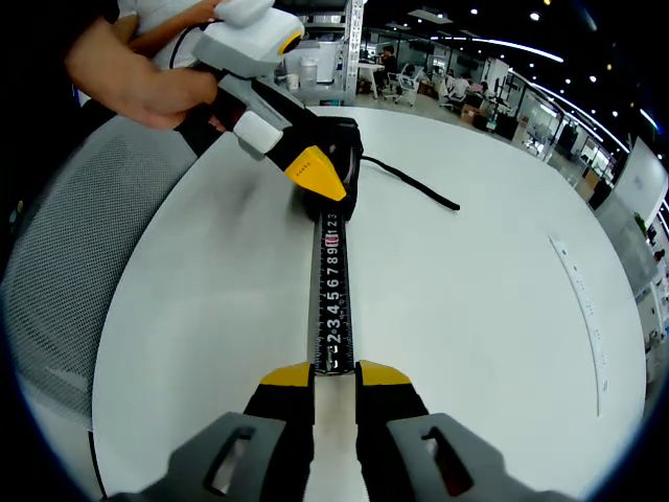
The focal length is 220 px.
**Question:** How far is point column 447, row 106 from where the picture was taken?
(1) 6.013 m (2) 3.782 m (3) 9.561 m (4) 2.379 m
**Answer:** 2

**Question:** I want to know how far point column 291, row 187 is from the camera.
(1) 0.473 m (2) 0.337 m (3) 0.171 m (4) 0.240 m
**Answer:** 4

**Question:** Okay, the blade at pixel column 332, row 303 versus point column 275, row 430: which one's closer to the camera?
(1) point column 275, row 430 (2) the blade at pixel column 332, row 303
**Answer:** 1

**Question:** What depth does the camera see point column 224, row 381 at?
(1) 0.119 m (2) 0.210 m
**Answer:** 1

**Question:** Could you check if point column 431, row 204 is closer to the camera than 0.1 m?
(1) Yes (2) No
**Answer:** 2

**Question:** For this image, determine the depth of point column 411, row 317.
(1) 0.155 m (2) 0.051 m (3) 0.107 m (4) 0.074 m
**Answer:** 1

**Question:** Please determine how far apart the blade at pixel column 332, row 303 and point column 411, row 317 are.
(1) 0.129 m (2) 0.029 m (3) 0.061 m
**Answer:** 3

